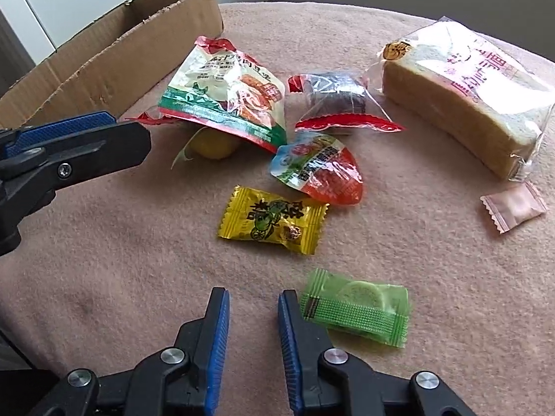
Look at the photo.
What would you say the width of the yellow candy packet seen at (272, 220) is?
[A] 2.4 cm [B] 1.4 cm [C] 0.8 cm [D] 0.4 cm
A
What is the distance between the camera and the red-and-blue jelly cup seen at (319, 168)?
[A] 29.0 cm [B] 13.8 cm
B
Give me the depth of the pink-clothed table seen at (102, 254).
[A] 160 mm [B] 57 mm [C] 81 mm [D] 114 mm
A
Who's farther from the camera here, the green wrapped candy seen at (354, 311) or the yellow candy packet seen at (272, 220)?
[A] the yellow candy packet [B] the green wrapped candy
A
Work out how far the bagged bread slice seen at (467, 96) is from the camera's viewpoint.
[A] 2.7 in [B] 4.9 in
B
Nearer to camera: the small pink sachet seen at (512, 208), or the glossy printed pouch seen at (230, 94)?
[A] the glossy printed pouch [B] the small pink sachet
B
